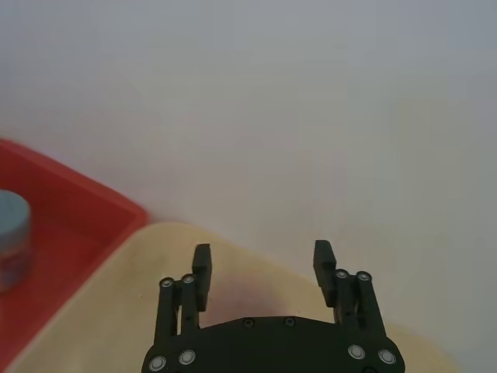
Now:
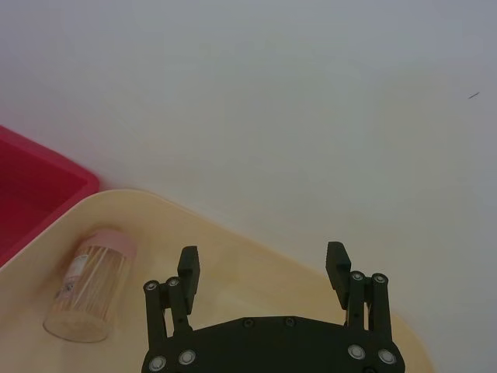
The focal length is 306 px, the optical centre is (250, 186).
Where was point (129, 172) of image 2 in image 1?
[171, 205]
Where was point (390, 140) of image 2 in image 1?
[426, 178]
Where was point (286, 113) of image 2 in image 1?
[324, 153]
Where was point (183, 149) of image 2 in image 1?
[224, 184]
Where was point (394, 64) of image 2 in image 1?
[429, 110]
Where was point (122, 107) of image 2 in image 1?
[168, 146]
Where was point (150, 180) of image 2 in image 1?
[191, 212]
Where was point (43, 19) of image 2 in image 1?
[102, 72]
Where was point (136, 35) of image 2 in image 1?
[185, 84]
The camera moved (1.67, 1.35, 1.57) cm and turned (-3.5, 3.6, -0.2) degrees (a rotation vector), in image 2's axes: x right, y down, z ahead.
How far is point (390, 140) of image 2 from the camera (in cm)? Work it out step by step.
Match in image 1: (426, 178)
Lens distortion: small
Without the rotation = (426, 178) rotated by (3.5, -3.6, 0.2) degrees = (402, 160)
Shift in y = 160 - 140 = 20 px
Pixels from centre = 160 - 186 = -26 px
Depth = (focal length · move down - pixels from centre · move ahead) / shift = (306 · 1.35 - (-26) · 1.57) / 20 = (413.1 - (-40.82)) / 20 = 453.92 / 20 = 22.7 cm
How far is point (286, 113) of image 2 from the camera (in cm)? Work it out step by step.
Match in image 1: (324, 153)
Lens distortion: small
Without the rotation = (324, 153) rotated by (3.5, -3.6, 0.2) degrees = (305, 135)
Shift in y = 135 - 113 = 22 px
Pixels from centre = 135 - 186 = -51 px
Depth = (focal length · move down - pixels from centre · move ahead) / shift = (306 · 1.35 - (-51) · 1.57) / 22 = (413.1 - (-80.07)) / 22 = 493.17 / 22 = 22.4 cm
